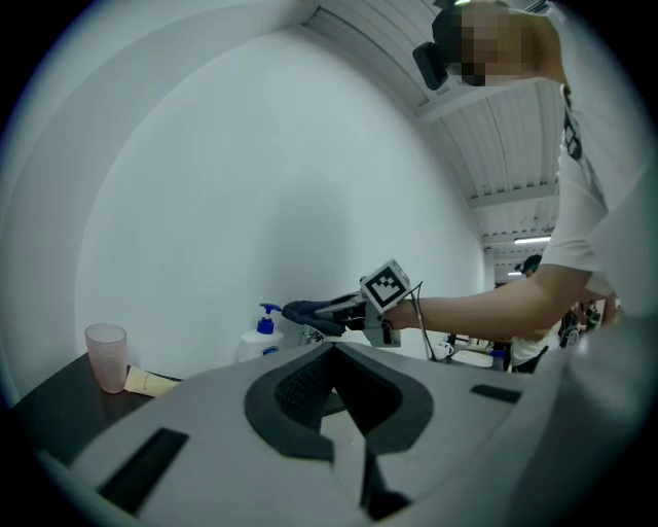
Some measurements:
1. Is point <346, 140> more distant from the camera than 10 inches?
yes
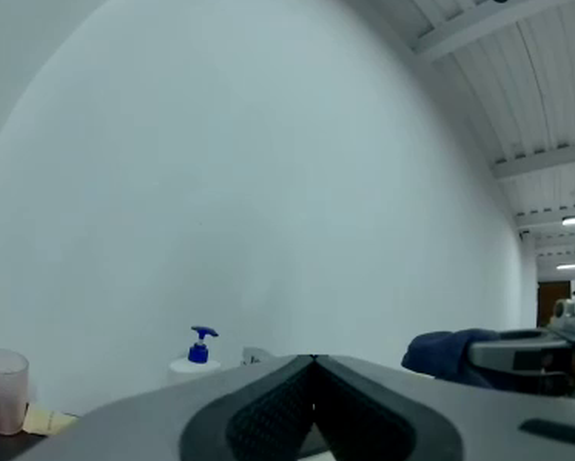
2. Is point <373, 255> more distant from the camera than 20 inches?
yes
